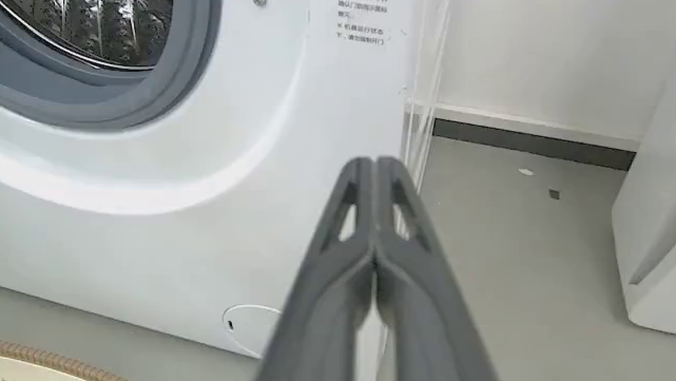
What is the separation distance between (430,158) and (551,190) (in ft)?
0.69

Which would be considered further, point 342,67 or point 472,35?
point 472,35

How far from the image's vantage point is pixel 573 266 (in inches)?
29.80

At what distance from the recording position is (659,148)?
2.069ft

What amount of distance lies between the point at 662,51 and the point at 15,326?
3.230ft

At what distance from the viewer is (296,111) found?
35.7 centimetres

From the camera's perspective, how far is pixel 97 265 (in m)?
0.58

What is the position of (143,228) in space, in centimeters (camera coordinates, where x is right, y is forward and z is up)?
(-18.4, 50.6, -3.6)

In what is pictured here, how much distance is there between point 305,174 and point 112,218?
0.23m

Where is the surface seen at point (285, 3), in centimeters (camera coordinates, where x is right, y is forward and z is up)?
(-3.4, 32.7, 12.0)

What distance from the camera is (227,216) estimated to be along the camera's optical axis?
456 mm

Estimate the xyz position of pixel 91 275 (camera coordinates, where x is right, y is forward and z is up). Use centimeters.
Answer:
(-27.7, 60.3, -9.5)

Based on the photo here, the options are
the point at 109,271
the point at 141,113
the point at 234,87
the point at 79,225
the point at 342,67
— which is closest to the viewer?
the point at 342,67

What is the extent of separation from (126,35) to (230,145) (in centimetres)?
38.9

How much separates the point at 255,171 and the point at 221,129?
4.6 cm

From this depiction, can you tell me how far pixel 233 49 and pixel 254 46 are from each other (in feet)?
0.06

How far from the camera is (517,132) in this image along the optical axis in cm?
90.0

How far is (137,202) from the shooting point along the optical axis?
1.621 ft

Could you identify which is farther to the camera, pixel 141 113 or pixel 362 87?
pixel 141 113

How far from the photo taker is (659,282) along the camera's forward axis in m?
0.61

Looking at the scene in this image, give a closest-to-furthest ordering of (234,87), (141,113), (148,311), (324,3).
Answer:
(324,3), (234,87), (141,113), (148,311)

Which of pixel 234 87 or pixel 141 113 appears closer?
pixel 234 87

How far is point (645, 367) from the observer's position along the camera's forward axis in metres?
0.65
